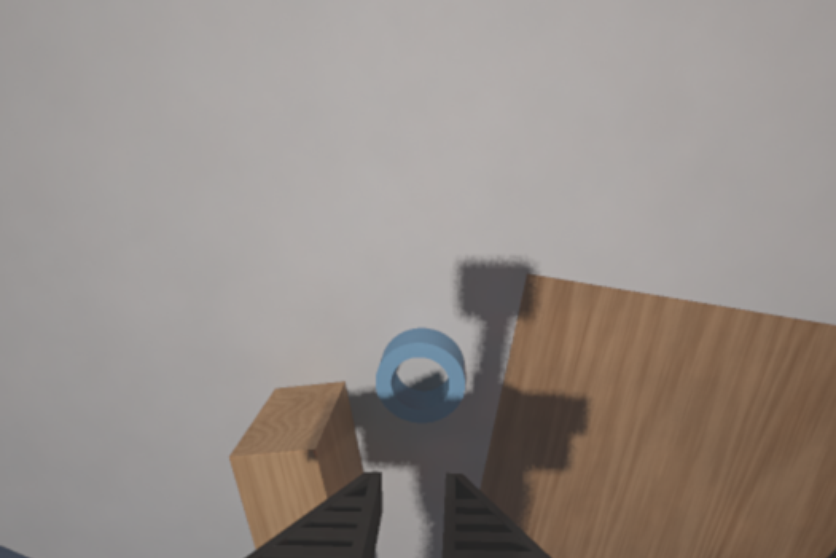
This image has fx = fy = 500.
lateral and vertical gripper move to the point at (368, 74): 1.4 inches to the left; 4.0 inches up
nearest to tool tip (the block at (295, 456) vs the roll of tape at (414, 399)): The block
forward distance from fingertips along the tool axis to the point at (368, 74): 6.5 inches
